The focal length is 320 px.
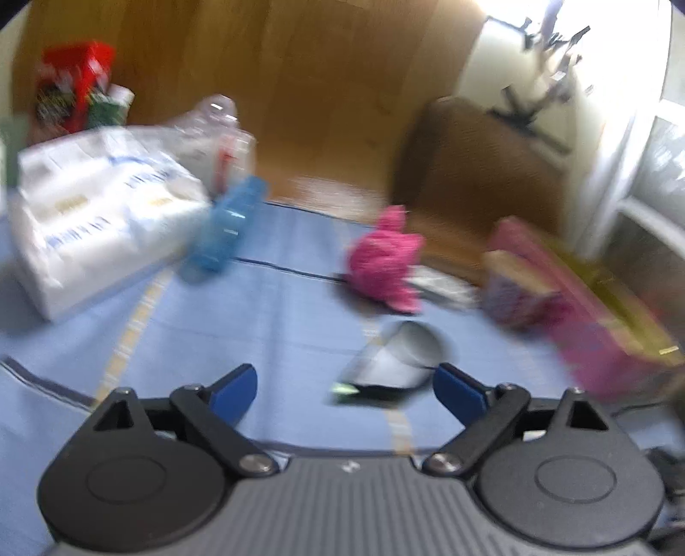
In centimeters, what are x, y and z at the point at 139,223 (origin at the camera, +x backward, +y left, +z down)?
(-17.5, 14.0, -4.6)

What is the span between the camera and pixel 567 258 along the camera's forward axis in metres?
0.514

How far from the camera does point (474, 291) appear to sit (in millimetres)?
356

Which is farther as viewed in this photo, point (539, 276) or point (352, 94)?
point (352, 94)

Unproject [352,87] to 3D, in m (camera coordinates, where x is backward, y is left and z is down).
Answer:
(-0.395, -0.004, -0.299)

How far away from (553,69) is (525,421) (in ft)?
1.980

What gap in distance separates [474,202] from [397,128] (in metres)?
0.176

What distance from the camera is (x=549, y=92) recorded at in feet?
1.264

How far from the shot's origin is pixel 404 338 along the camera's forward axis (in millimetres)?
215

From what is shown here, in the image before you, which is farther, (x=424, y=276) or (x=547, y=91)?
(x=547, y=91)

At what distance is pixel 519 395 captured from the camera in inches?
3.20

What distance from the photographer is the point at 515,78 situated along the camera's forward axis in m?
0.413

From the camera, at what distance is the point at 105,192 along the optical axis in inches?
6.24

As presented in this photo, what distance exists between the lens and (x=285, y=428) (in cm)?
14.5

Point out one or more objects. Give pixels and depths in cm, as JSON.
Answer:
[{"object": "dark oval case", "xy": [398, 355], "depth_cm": 20.0}, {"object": "white tissue pack", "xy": [99, 223], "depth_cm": 15.0}]

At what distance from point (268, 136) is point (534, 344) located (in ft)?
1.451

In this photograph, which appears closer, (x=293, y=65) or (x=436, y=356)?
(x=436, y=356)

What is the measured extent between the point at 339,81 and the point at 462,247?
318 mm
